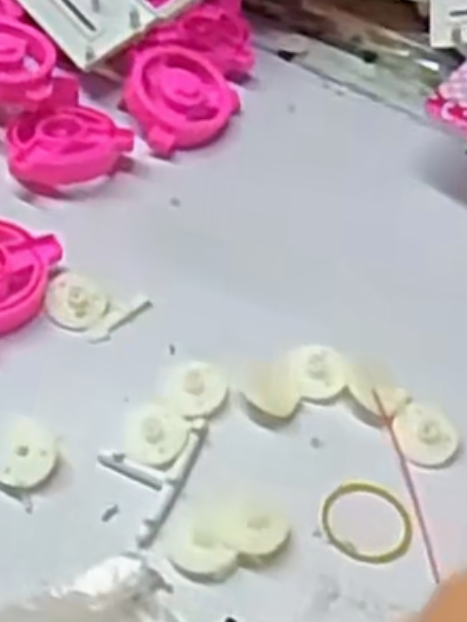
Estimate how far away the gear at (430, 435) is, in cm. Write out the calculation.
Edges: (392, 434), (458, 434)
True size ≈ 2.3 cm
Size in the image = 458 - 392 = 66 px
Focal length ≈ 1100 px
Depth = focal length × true size / size in the image = 1100 × 2.3 / 66 = 38.3 cm
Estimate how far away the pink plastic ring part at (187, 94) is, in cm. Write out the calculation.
Edges: (122, 99), (240, 99)
True size ≈ 5.4 cm
Size in the image = 240 - 122 = 118 px
Depth = focal length × true size / size in the image = 1100 × 5.4 / 118 = 50.3 cm
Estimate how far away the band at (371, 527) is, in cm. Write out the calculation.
Edges: (318, 522), (411, 522)
True size ≈ 3.1 cm
Size in the image = 411 - 318 = 93 px
Depth = focal length × true size / size in the image = 1100 × 3.1 / 93 = 36.7 cm
